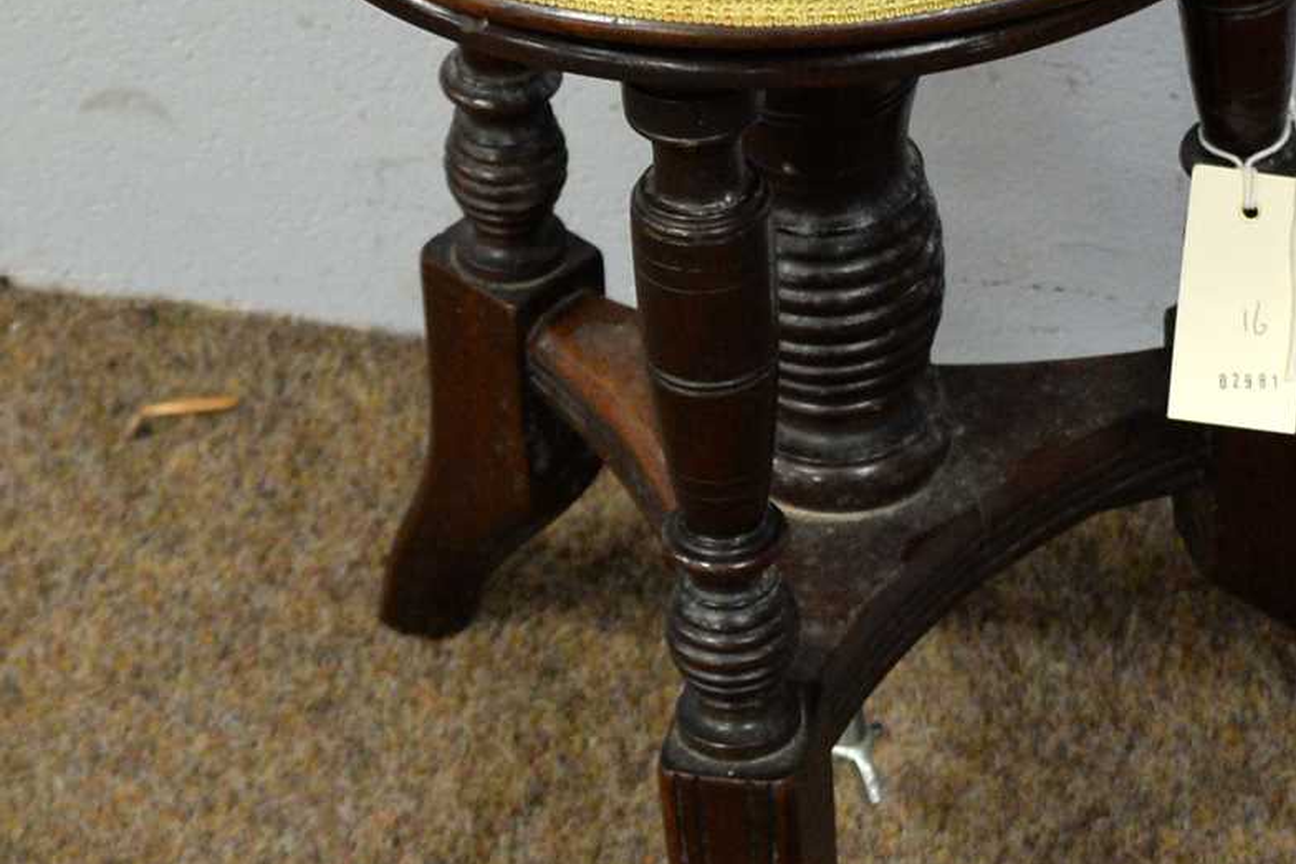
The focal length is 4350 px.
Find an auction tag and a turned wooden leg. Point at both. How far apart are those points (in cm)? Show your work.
Auction tag: at (1243, 300), depth ≈ 129.4 cm
Turned wooden leg: at (725, 704), depth ≈ 124.3 cm
Difference across the image ≈ 19.1 cm
Depth difference = 129.4 - 124.3 = 5.1 cm
Total distance = sqrt(difference across the image^2 + depth difference^2) = sqrt(19.1^2 + 5.1^2) = 19.8 cm
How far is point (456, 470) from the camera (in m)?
1.472
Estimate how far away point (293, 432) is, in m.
1.640
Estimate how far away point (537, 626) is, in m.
1.543
